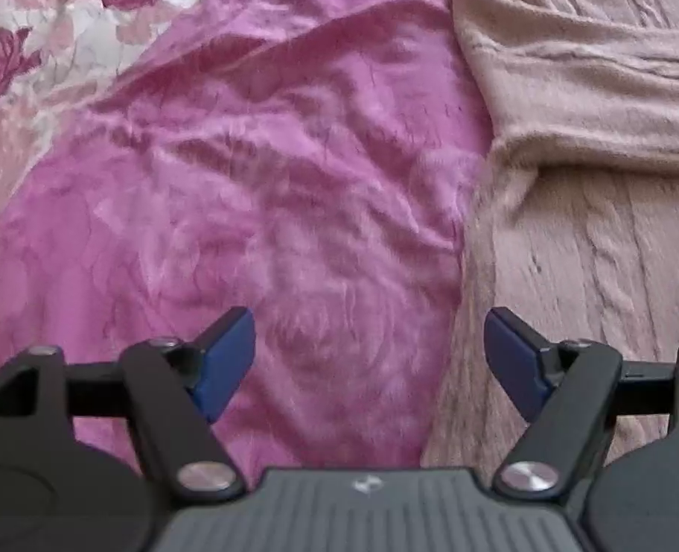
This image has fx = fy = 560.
If I'm looking through this camera, how far away is pixel 491,173? Use millimeters. Tell me briefly. Answer: 236 mm or so.
If I'm looking through this camera, how far away is pixel 534,118? Use millimeters. Tell me briefly. Answer: 246 mm or so.
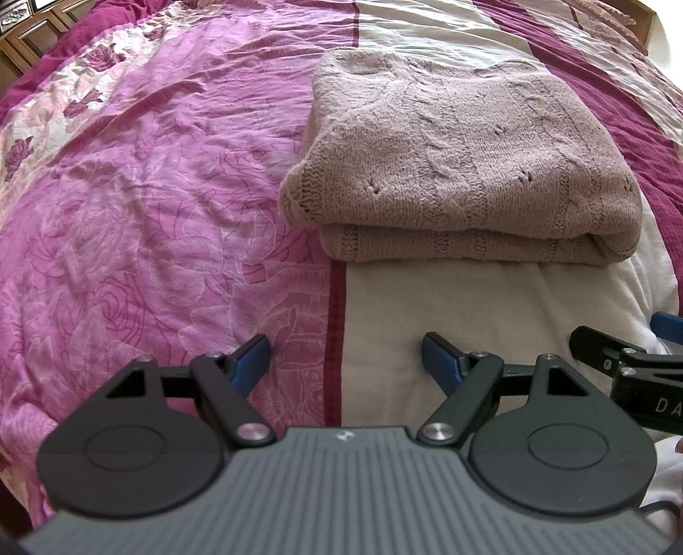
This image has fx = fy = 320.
If I'm looking through this camera, how far away is pixel 494,380? Use millimeters. Tell me briefly. Answer: 79 mm or so.
If I'm looking through this camera, how far away is pixel 345,240? Use millimeters. Tell me briefly. Answer: 156 mm or so.
